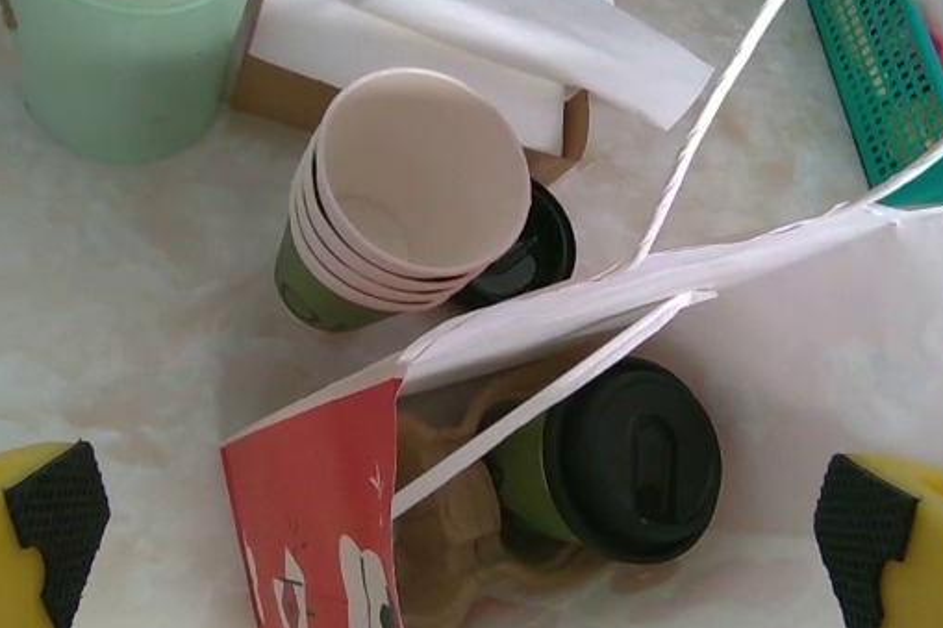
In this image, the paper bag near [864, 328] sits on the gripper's right.
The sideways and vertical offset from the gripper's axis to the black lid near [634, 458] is 7.5 cm right and 15.7 cm down.
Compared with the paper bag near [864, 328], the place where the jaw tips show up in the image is lower.
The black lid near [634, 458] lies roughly 24.0 cm from the fingertips.
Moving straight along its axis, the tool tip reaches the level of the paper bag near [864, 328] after 15.6 cm.
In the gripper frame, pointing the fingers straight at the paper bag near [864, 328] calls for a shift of 15.0 cm right and 8.3 cm down.
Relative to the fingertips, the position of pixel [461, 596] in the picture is lower.
